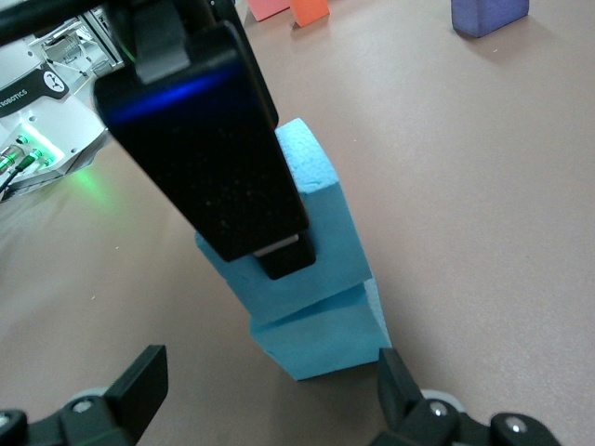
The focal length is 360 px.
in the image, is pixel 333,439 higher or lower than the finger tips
lower
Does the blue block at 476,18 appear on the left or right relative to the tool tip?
right
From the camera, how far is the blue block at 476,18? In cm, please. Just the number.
38.9
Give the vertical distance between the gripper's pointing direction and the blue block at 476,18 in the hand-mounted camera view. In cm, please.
up 25.7
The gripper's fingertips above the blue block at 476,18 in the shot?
no
